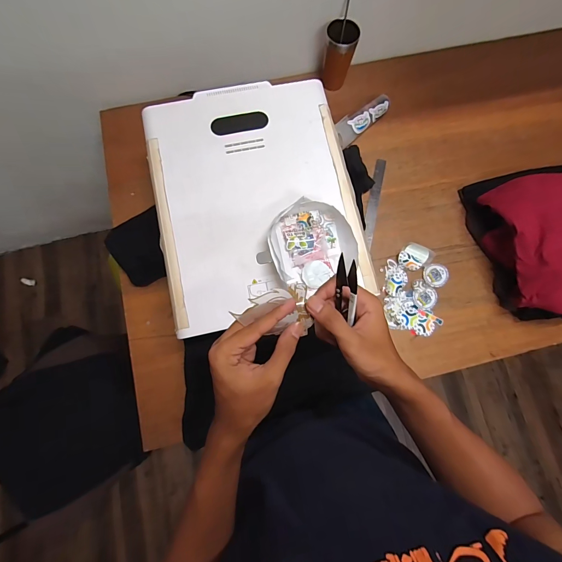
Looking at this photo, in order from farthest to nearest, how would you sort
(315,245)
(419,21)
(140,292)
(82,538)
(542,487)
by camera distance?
(542,487), (82,538), (419,21), (140,292), (315,245)

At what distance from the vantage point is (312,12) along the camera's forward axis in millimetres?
962

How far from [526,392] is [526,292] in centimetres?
117.9

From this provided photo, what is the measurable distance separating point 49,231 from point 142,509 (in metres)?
1.404

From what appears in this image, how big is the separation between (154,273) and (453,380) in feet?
4.763

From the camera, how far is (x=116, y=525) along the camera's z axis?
128.7 centimetres

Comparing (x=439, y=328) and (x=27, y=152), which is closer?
(x=439, y=328)

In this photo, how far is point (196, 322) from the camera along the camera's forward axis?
56.9 cm

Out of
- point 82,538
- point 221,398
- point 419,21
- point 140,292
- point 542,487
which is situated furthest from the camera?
point 542,487

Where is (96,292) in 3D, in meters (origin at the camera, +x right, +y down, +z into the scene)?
(-0.927, 0.056, 1.533)

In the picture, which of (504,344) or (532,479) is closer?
(504,344)

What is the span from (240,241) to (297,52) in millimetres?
821

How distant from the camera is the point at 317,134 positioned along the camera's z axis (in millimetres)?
649

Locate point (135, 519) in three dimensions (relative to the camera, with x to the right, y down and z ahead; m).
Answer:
(-0.621, 1.016, 1.302)

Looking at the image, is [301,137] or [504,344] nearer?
[301,137]

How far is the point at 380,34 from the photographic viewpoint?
99.8 cm

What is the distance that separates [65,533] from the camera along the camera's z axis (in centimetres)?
129.6

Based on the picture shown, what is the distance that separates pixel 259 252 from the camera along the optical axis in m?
0.604

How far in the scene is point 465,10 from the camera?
0.966 m

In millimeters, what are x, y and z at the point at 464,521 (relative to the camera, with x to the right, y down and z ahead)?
(168, 220, 280)

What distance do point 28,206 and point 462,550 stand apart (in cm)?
198.8

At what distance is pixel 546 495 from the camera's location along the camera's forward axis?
141.7cm

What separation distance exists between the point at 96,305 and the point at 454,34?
1829 mm
